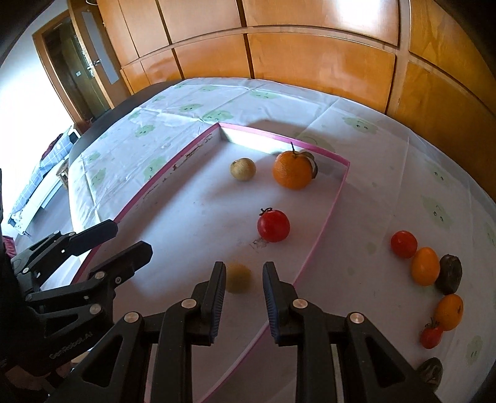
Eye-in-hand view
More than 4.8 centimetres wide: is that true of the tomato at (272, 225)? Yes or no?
No.
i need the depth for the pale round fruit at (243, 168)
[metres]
Its depth is about 0.198 metres.
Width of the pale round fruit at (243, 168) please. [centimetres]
Just about 2.7 centimetres.
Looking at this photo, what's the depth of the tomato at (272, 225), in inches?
I'd estimate 6.2 inches.
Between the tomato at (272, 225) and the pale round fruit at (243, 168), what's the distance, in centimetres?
About 7.6 centimetres.
